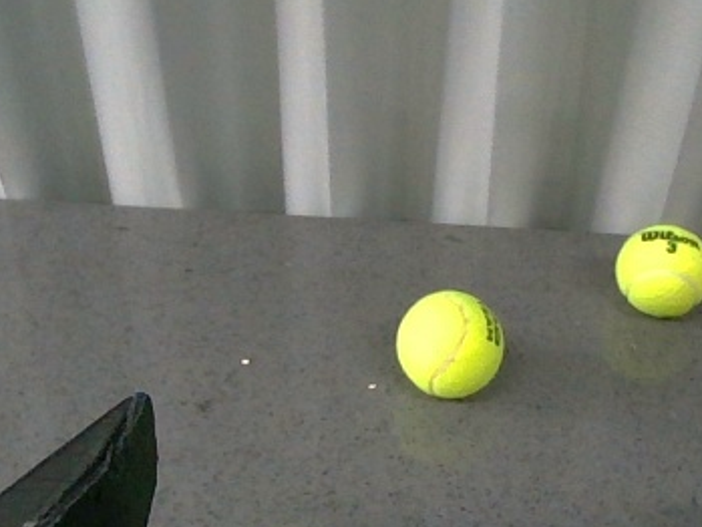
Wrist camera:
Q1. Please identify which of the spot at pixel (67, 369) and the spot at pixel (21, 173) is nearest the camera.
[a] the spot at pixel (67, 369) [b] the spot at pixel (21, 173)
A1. [a] the spot at pixel (67, 369)

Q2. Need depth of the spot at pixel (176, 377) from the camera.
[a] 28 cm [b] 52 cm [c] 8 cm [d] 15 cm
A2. [b] 52 cm

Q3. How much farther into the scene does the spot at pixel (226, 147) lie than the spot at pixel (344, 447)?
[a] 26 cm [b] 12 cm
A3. [a] 26 cm

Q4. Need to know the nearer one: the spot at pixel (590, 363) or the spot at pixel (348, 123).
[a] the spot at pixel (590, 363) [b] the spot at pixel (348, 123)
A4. [a] the spot at pixel (590, 363)

